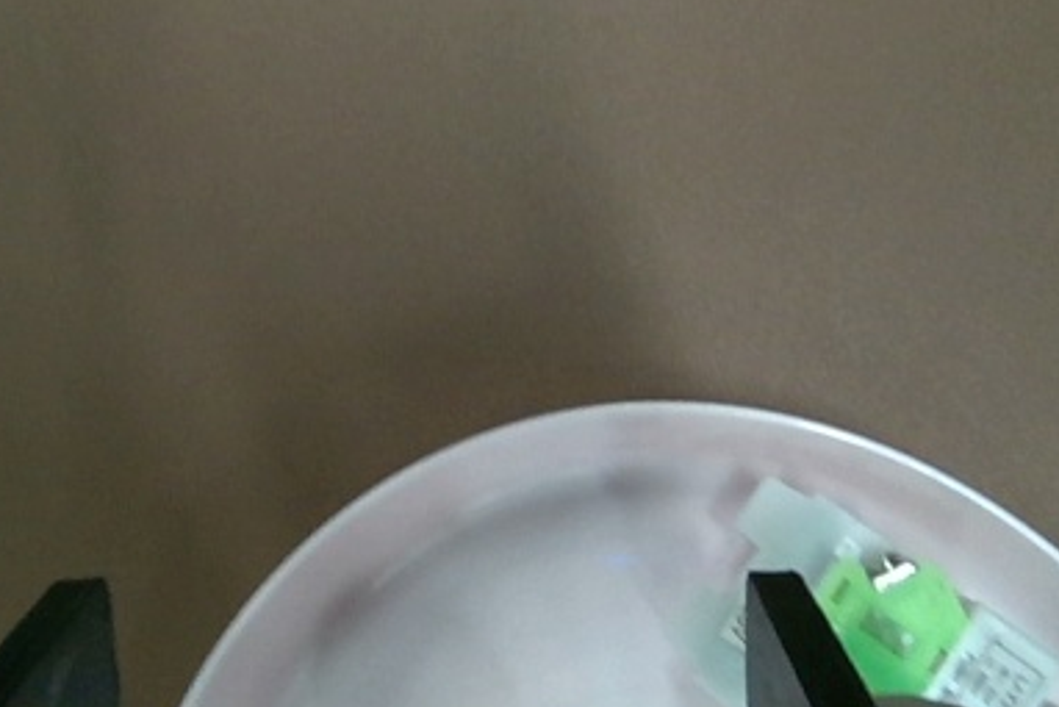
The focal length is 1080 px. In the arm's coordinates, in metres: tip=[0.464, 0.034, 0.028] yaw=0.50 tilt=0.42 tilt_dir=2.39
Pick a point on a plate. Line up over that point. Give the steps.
Plate: at (478, 650)
Where the gripper would land: (463, 582)
Offset right in the image ≈ 0.001 m
Offset up in the image ≈ -0.012 m
Image right, in the arm's axes = (cos(yaw), sin(yaw)) = (cos(0.50), sin(0.50)) = (0.878, 0.479)
Image up, in the arm's axes = (-sin(yaw), cos(yaw)) = (-0.479, 0.878)
Move = offset right · image right + offset up · image up = 0.001 · (0.878, 0.479) + (-0.012) · (-0.479, 0.878) = (0.007, -0.010) m
Target = tip + move = (0.464, 0.034) + (0.007, -0.010) = (0.471, 0.024) m
Length of the move = √(0.007² + (-0.010)²) = 0.012 m
Already lined up (within 0.02 m)? 0.012 < 0.02, so yes
